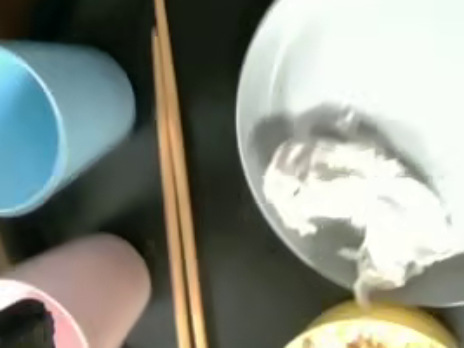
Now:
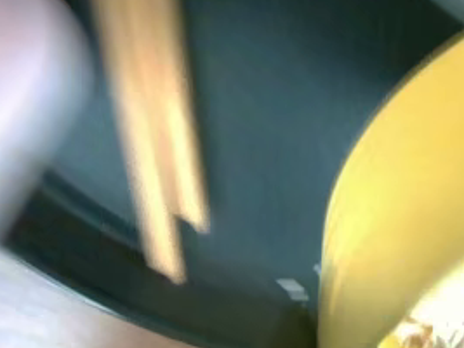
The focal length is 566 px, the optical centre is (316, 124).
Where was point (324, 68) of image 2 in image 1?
[273, 304]
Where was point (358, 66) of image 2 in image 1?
[289, 304]
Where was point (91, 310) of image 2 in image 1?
out of view
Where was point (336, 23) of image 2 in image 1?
[277, 283]
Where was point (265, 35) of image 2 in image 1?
[245, 287]
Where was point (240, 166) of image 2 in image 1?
out of view
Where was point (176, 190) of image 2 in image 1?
out of view
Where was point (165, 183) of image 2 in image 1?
out of view
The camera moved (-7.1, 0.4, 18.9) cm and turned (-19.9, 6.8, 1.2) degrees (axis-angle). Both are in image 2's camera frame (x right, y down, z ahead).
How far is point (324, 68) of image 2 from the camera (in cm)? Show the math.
In image 1: (273, 304)
Lens distortion: small
With the camera's turn undone = (273, 304) rotated by (19.9, -6.8, -1.2) degrees = (209, 104)
Disparity in x = 209 − 324 = -115 px
Pixels from centre = 209 − 316 = -107 px
Depth = (focal length × move right − pixels from centre × move ahead) / disparity = (566 × (-7.1) − (-107) × 18.9) / (-115) = (-4018.6 − (-2022.3)) / (-115) = -1996.3 / (-115) = 17.4 cm
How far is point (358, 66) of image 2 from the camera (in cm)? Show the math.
In image 1: (289, 304)
Lens distortion: small
With the camera's turn undone = (289, 304) rotated by (19.9, -6.8, -1.2) degrees = (225, 104)
Disparity in x = 225 − 358 = -133 px
Pixels from centre = 225 − 316 = -91 px
Depth = (focal length × move right − pixels from centre × move ahead) / disparity = (566 × (-7.1) − (-91) × 18.9) / (-133) = (-4018.6 − (-1719.9)) / (-133) = -2298.7 / (-133) = 17.3 cm
